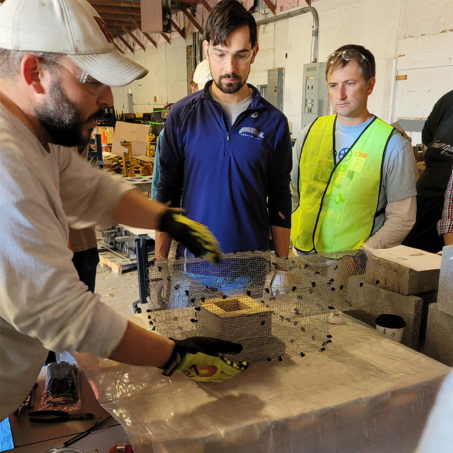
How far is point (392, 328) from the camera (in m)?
1.399
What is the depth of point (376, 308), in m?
1.510
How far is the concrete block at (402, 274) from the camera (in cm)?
152.2
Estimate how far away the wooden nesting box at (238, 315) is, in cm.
115.5
